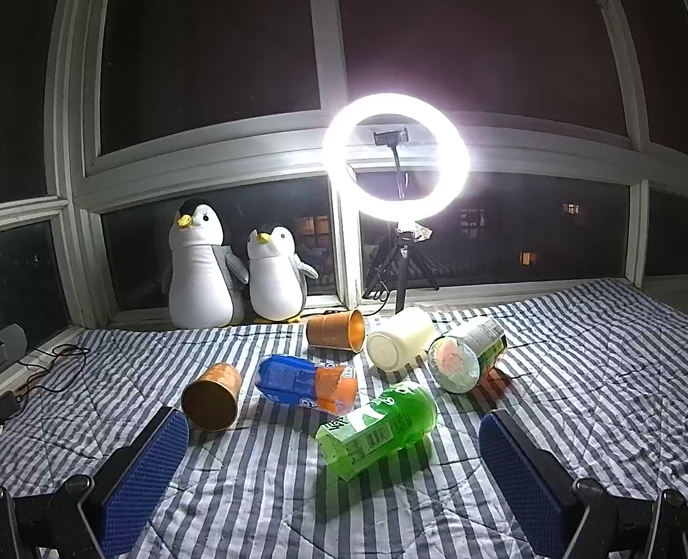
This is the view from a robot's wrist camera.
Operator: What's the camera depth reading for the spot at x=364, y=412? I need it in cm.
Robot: 33.7
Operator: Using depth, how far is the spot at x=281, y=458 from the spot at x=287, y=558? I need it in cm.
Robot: 13.5
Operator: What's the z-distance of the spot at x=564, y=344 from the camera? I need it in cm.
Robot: 52.9
